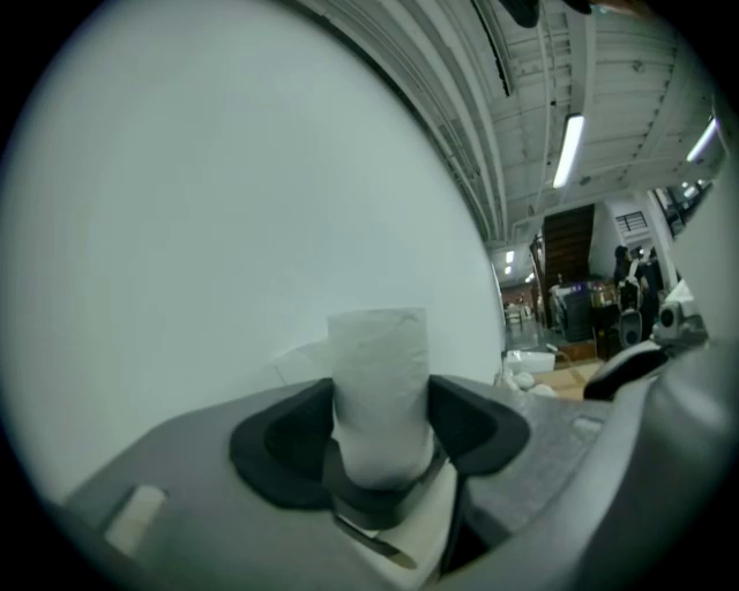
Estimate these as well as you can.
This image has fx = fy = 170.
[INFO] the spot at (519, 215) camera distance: 2.408m.
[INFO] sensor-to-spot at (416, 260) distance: 0.307m.
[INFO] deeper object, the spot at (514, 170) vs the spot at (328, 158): The spot at (514, 170).
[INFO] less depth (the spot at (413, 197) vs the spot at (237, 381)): The spot at (237, 381).
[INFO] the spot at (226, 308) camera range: 0.084m.
